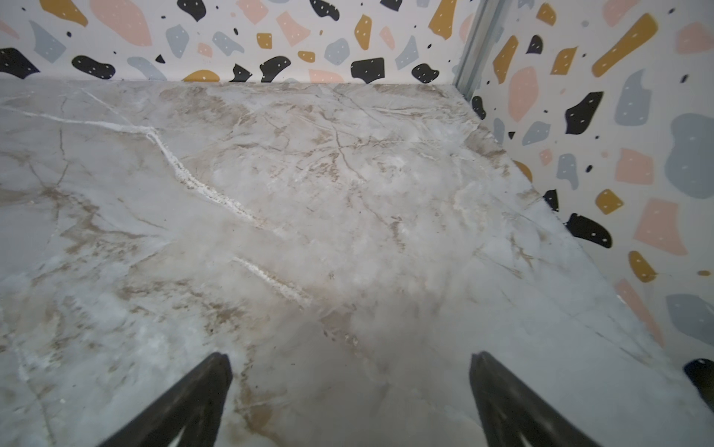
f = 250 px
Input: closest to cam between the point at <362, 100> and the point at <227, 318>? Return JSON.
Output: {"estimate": "point at <227, 318>"}
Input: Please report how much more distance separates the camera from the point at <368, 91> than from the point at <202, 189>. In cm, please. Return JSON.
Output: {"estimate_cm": 13.7}
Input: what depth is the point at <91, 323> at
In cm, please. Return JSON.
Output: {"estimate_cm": 15.5}
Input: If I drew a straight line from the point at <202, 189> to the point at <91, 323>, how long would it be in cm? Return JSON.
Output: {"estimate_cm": 11.7}
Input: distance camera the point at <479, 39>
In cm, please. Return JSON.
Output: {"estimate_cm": 37.4}
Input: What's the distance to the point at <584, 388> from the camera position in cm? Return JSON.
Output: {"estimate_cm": 15.5}
